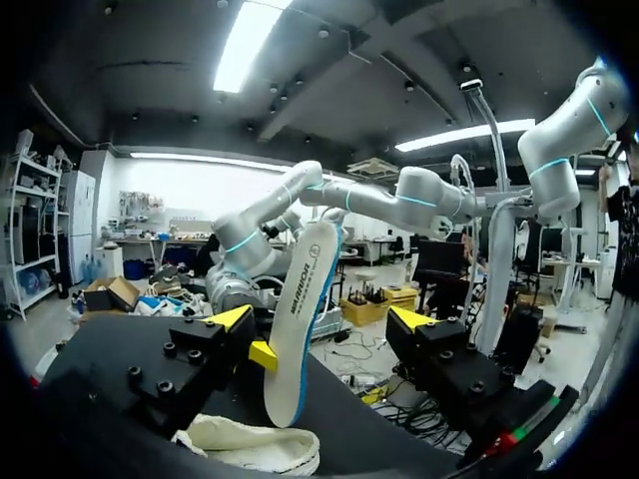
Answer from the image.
Query: How far is point (416, 121) beyond point (472, 83) as seen from the camera? No need to be exact.
Result: 10 ft farther.
Query: What is the Euclidean distance between point (420, 265) and point (472, 83)? No need to be exact.
Result: 4 ft
Query: Report the depth value at point (208, 300). No need to be exact.
Result: I'd say 4 ft.
Query: Please determine how far apart point (208, 300) and point (188, 106) are. No need to be exact.
Result: My estimate is 12 ft.
Query: Where along the depth axis is point (188, 106), counting from the camera? No need to be exact.
Result: Depth: 9 ft.
Query: How far back from the lens is point (420, 265)? No need to be exact.
Result: Roughly 5 ft.
Query: Which object has the greater depth, point (289, 348) or point (380, 379)?
Result: It would be point (380, 379).
